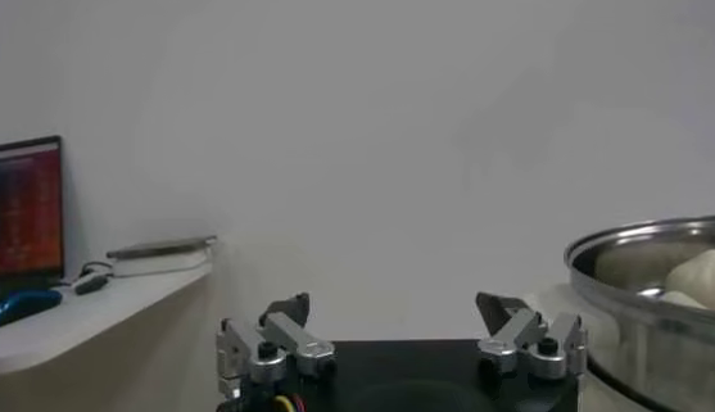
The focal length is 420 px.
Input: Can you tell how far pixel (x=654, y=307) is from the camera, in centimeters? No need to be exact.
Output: 24cm
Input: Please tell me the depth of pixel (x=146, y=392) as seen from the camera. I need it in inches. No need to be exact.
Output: 30in
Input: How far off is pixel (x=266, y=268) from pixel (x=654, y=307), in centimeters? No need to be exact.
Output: 56cm
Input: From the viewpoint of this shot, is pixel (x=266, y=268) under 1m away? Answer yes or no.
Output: yes
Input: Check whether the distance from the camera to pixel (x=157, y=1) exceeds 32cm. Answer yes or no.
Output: yes
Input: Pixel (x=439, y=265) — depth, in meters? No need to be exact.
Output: 0.65m
